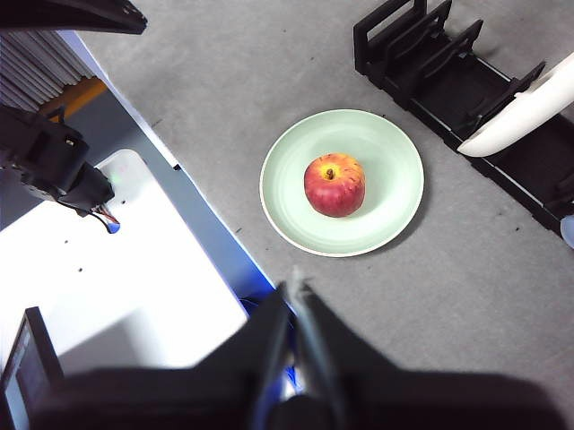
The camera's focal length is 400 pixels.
Of point (371, 268) and point (183, 171), the one farther from the camera is point (183, 171).
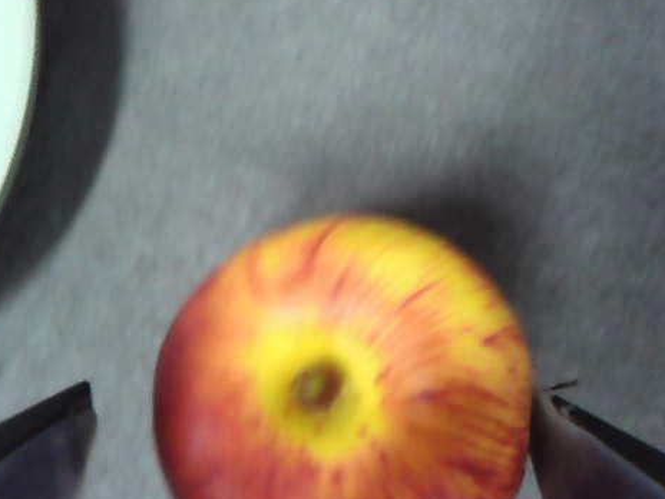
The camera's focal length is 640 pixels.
Of point (171, 356) and point (106, 331), the one farther from the camera is point (106, 331).
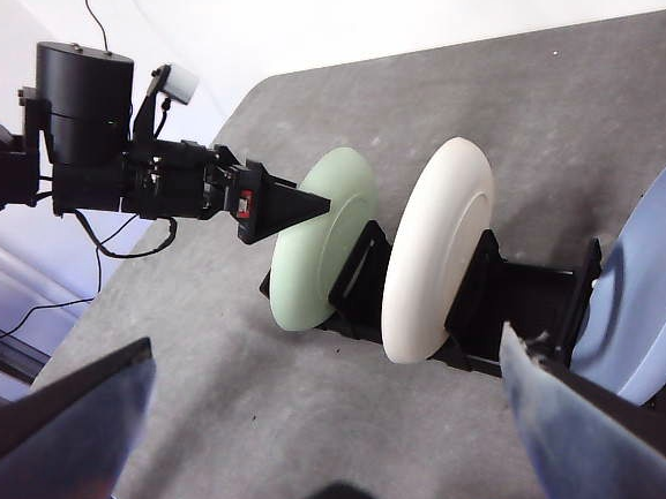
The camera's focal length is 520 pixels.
Of point (448, 97) and point (60, 97), the one farther from the camera is point (448, 97).
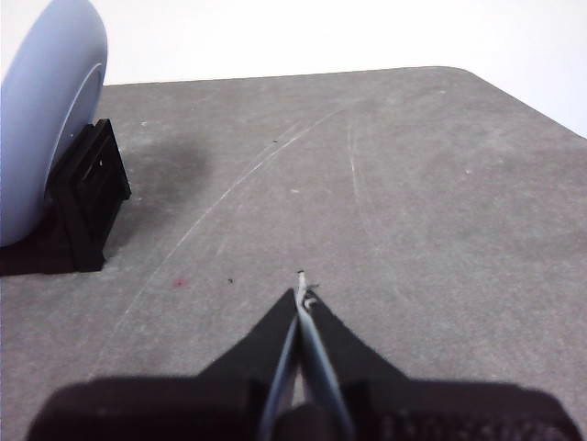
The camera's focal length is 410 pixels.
Of point (305, 426) and point (74, 85), the one farther from the camera is point (74, 85).
